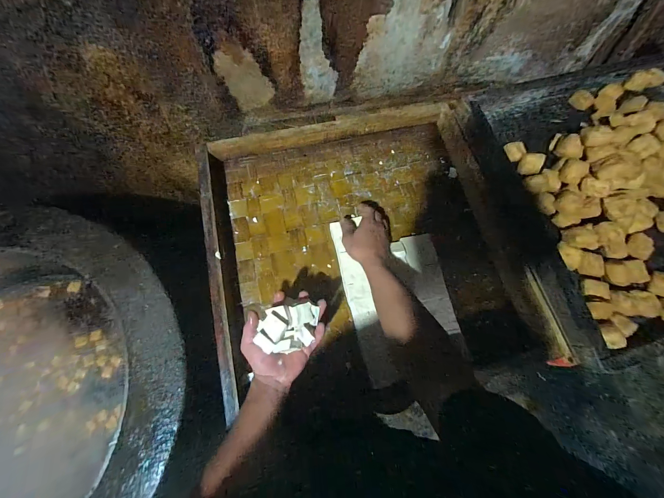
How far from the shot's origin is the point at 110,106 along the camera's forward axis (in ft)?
2.807

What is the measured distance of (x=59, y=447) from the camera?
806mm

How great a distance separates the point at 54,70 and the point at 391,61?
3.057 feet

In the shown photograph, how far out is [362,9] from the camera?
76.2 centimetres

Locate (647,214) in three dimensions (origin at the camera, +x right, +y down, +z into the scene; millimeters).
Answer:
(635, -69, 577)

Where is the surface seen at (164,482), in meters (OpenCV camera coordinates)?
(-0.368, 0.512, 0.630)

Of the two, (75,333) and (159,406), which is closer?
(159,406)

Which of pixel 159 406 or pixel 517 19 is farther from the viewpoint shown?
pixel 517 19

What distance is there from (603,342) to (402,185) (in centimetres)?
46.7

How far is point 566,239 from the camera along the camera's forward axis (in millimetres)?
576

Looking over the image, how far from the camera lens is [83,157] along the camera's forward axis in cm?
94.5

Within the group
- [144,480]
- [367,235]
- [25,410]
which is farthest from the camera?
[25,410]

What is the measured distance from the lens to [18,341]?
2.937ft

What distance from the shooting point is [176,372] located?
2.329 feet

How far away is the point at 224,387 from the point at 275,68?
866 mm

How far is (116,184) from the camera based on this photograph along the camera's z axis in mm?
1034

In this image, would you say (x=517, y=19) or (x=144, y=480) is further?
(x=517, y=19)

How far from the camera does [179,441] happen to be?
0.662 metres

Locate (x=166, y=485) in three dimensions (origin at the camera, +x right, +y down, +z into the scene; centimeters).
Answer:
(-36.4, 51.8, 62.8)

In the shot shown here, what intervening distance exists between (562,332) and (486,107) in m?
0.526

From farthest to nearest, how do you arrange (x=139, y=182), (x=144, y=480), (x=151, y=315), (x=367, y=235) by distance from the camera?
(x=139, y=182)
(x=151, y=315)
(x=144, y=480)
(x=367, y=235)

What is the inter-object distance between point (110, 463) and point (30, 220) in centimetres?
78.4

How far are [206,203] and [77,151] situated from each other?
2.308 feet
